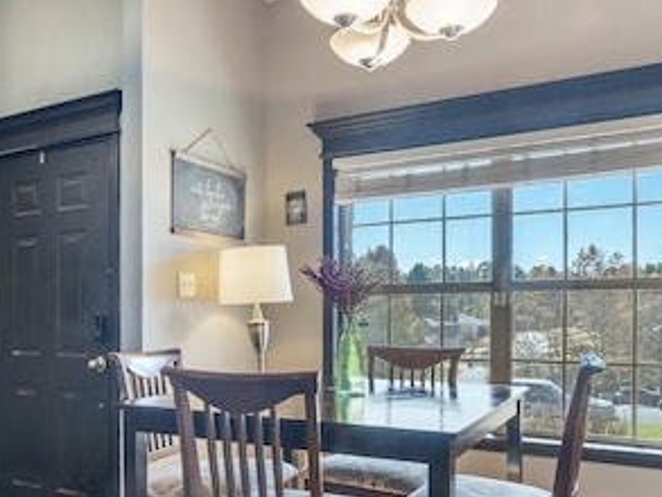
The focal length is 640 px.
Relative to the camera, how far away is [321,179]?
11.8 feet

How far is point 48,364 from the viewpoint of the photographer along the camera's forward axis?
3.29m

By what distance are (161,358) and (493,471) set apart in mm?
1722

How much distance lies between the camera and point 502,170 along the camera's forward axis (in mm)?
3150

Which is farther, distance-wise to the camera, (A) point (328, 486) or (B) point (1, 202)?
(B) point (1, 202)

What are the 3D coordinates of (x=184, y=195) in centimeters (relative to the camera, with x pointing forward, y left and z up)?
(312, 71, 24)

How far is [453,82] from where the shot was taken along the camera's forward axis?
3.31 m

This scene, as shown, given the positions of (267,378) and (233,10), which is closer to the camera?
(267,378)

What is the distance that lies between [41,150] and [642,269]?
3038 millimetres

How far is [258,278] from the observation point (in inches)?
112

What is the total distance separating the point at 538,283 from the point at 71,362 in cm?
237

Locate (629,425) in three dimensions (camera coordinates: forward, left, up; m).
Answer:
(2.83, -1.34, -0.81)

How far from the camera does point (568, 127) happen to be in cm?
303

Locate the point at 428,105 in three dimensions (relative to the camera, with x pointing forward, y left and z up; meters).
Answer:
(3.33, -0.48, 0.70)

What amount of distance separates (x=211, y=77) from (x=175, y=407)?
2.13m

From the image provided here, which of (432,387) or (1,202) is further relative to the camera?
(1,202)

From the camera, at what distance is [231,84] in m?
3.53

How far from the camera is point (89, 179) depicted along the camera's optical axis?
3275mm

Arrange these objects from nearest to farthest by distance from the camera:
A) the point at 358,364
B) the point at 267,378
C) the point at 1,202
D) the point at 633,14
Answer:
the point at 267,378 → the point at 358,364 → the point at 633,14 → the point at 1,202

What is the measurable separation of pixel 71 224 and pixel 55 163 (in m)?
0.35

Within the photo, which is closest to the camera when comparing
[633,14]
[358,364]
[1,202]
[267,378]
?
[267,378]

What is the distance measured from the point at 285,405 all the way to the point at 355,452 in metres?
0.34

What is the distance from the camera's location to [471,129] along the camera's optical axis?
323 cm
